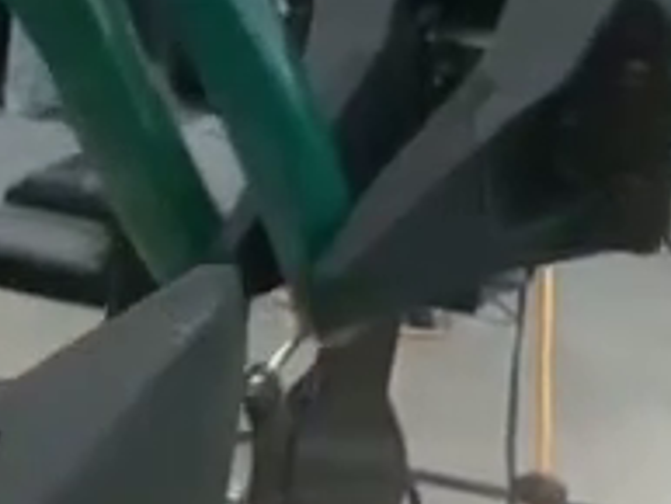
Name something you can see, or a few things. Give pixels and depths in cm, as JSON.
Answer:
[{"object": "shears", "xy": [217, 8], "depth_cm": 16.0}]

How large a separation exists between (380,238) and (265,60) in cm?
3.5

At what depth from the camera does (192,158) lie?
19.6cm

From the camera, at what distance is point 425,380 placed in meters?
3.461

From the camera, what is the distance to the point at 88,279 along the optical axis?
46.72 inches

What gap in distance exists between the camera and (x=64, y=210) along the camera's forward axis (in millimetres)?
1289

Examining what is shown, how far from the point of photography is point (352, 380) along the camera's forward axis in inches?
25.67

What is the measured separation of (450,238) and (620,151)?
0.133ft

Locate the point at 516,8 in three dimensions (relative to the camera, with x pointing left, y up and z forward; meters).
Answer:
(-0.033, 0.045, 0.201)

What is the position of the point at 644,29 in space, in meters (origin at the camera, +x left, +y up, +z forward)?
(-0.055, 0.039, 0.193)

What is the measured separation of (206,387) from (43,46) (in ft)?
0.337

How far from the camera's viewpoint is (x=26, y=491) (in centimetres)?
6.5

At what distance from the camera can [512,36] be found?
7.83 inches

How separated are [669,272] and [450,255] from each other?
518.7 centimetres

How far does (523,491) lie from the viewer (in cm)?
129.9
